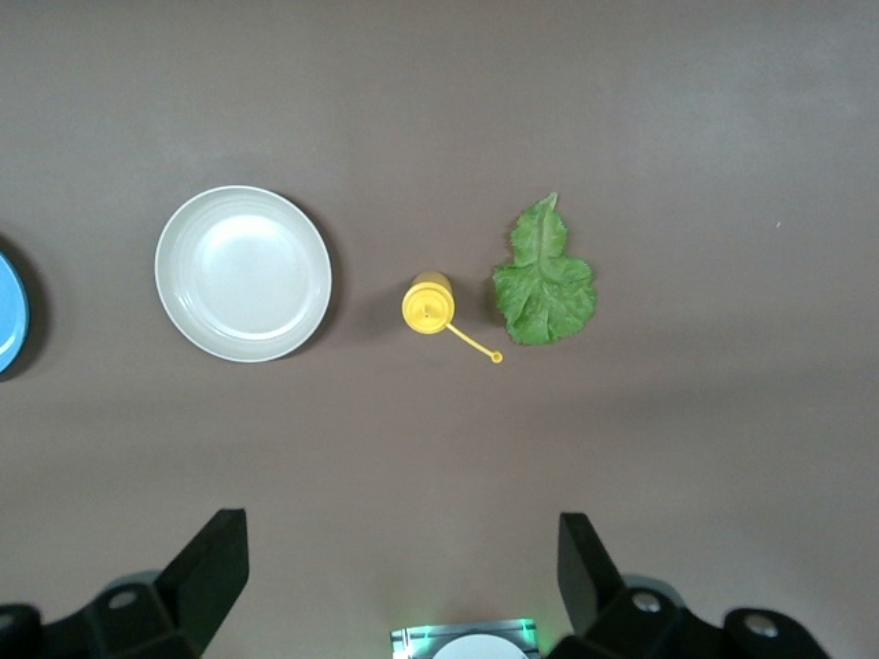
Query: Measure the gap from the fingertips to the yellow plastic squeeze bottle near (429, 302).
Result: 0.319 metres
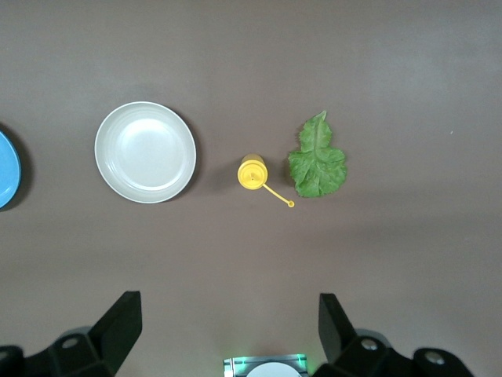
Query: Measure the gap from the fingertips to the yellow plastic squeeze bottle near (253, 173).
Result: 0.318 metres
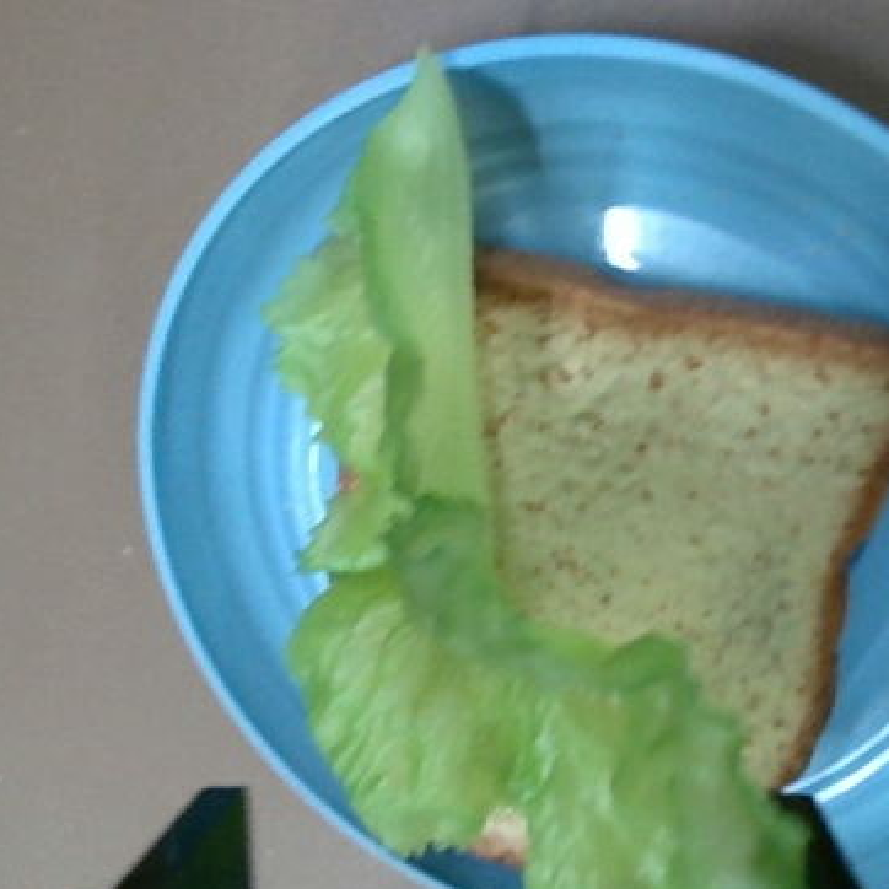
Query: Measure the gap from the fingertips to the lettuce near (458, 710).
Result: 0.022 metres
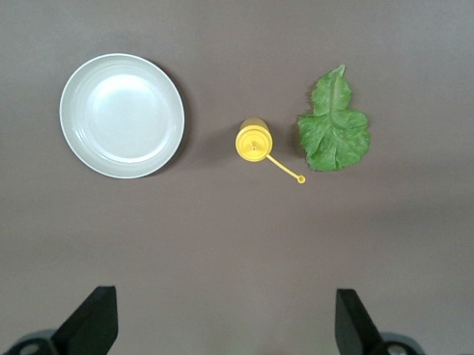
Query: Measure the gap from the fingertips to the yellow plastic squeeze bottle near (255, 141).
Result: 0.317 metres
